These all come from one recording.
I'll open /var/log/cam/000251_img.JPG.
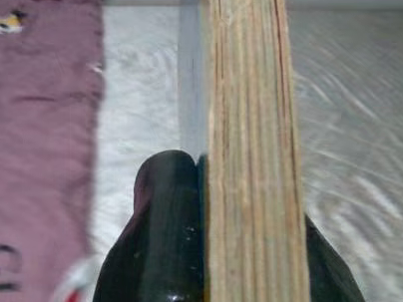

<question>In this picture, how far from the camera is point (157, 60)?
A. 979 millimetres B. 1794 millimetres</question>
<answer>A. 979 millimetres</answer>
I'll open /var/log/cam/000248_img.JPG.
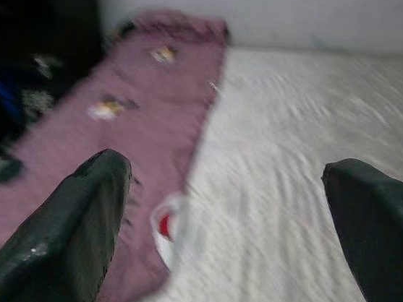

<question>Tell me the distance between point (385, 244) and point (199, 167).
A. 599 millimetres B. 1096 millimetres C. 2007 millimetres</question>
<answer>A. 599 millimetres</answer>
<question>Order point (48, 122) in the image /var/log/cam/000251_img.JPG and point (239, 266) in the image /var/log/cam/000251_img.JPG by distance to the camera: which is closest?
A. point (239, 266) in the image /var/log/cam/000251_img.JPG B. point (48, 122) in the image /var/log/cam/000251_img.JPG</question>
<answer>A. point (239, 266) in the image /var/log/cam/000251_img.JPG</answer>
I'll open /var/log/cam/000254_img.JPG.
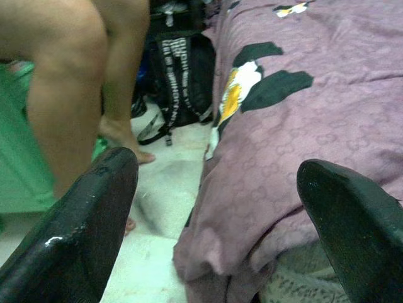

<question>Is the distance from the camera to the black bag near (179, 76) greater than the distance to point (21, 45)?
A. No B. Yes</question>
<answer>B. Yes</answer>
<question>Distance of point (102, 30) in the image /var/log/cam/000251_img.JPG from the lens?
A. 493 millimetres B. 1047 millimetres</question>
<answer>B. 1047 millimetres</answer>
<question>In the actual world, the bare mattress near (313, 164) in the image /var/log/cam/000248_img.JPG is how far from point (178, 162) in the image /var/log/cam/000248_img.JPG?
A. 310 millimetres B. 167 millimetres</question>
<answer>A. 310 millimetres</answer>
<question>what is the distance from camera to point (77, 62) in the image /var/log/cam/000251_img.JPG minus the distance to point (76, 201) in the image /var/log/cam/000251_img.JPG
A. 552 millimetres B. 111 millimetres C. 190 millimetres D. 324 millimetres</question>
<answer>D. 324 millimetres</answer>
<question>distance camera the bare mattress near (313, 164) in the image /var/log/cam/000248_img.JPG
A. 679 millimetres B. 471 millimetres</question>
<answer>A. 679 millimetres</answer>
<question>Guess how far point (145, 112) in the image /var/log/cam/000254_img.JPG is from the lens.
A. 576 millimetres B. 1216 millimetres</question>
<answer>B. 1216 millimetres</answer>
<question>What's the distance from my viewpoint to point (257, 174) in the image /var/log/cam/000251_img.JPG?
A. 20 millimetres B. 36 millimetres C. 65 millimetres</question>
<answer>C. 65 millimetres</answer>
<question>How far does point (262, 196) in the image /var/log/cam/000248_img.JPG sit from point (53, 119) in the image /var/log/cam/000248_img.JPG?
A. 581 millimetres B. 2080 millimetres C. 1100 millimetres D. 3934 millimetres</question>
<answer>A. 581 millimetres</answer>
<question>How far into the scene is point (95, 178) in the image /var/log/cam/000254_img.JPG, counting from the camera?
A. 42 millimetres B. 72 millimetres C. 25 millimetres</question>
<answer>B. 72 millimetres</answer>
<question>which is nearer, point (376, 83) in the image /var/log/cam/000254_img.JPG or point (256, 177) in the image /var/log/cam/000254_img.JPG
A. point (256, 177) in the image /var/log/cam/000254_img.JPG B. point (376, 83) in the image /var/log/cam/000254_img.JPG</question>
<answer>A. point (256, 177) in the image /var/log/cam/000254_img.JPG</answer>
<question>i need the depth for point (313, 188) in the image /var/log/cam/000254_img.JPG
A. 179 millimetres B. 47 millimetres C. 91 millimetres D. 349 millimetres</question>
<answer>C. 91 millimetres</answer>
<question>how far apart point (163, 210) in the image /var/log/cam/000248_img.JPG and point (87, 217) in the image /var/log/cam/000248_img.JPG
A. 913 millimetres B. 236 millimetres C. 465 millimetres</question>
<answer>C. 465 millimetres</answer>
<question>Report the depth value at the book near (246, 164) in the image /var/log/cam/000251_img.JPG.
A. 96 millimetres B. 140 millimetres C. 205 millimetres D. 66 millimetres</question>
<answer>D. 66 millimetres</answer>
